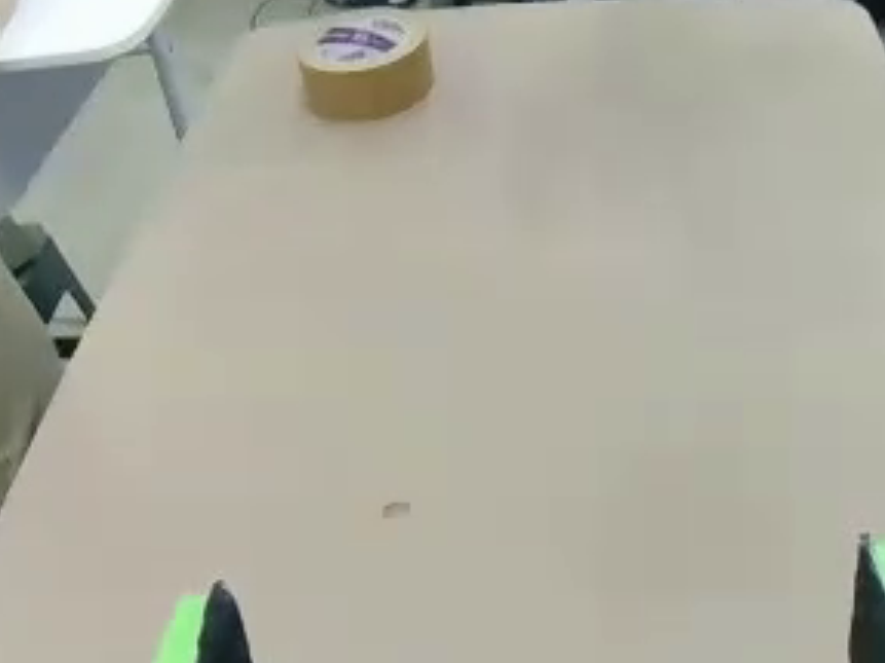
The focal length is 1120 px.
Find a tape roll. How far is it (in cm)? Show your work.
Location: (368, 66)
Opposite edges: (304, 77), (430, 59)
Span in the image = sqrt((430 - 304)^2 + (77 - 59)^2) = 127 px
Real span ≈ 10.4 cm
Distance = focal length * real span / span in the image = 1120 * 10.4 / 127 = 91.7 cm
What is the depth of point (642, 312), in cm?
69.0
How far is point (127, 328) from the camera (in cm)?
74.4
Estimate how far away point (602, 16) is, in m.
1.000
